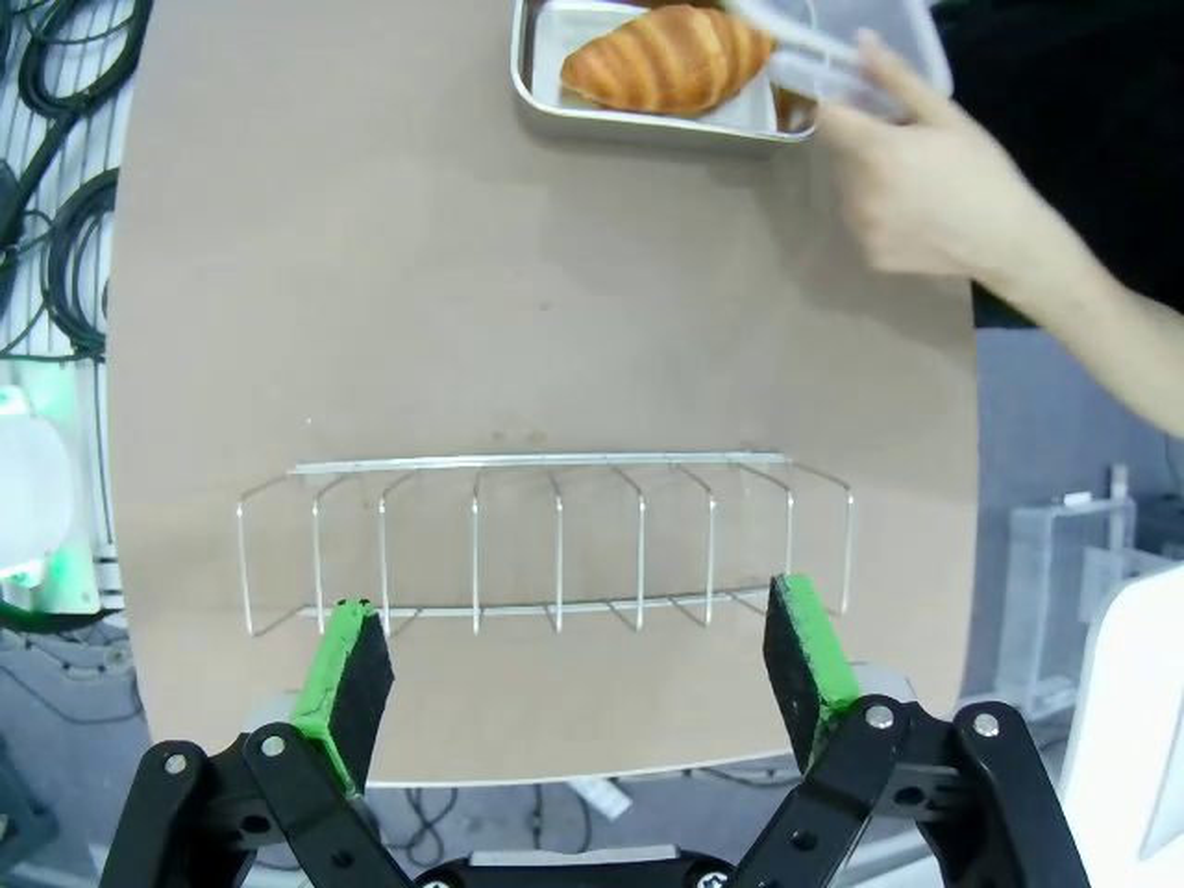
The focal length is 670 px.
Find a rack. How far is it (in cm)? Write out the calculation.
Position in the image: (774, 472)
Edge pixels: (543, 453), (547, 616)
Size in pixels = √((547 - 543)² + (616 - 453)²) = 163 px
Real size ≈ 9.8 cm
Distance = focal length × real size / size in pixels = 670 × 9.8 / 163 = 40.3 cm
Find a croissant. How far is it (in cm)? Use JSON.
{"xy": [679, 60], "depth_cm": 34.7}
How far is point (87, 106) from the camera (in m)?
0.458
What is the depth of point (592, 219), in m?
0.390
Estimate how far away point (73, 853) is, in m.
1.156
